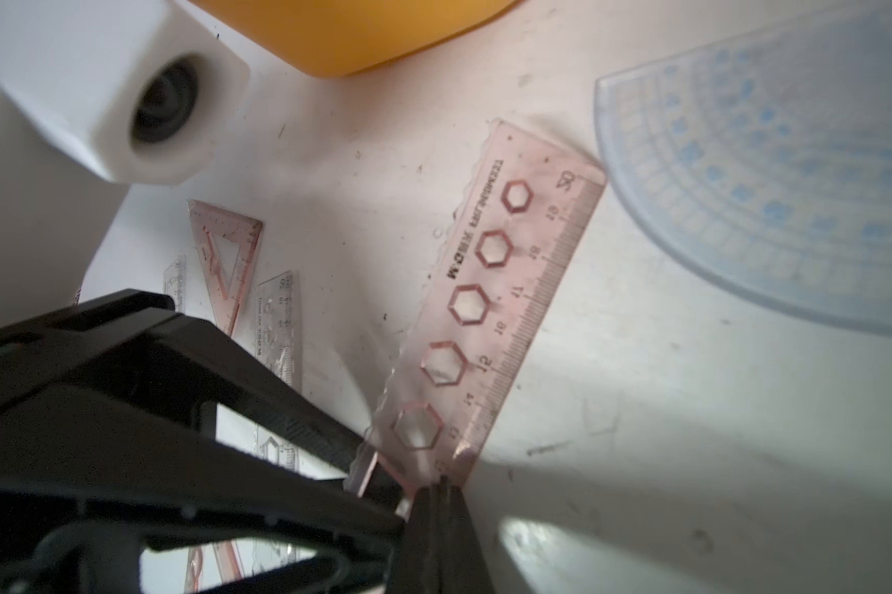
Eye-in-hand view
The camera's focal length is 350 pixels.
In the real world, how long is the pink stencil ruler? Use inches. Answer in JSON. -> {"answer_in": 3.9}
Can you measure the pink stencil ruler at pixel column 507, row 299 to the bluish protractor at pixel column 774, row 188? Use inches. Answer in JSON. -> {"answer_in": 2.2}
which of the bluish protractor and the pink stencil ruler does the camera see from farther away
Answer in JSON. -> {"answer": "pink stencil ruler"}
How far is the yellow storage box from me, looking through this camera? Use inches. Answer in JSON. -> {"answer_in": 4.4}
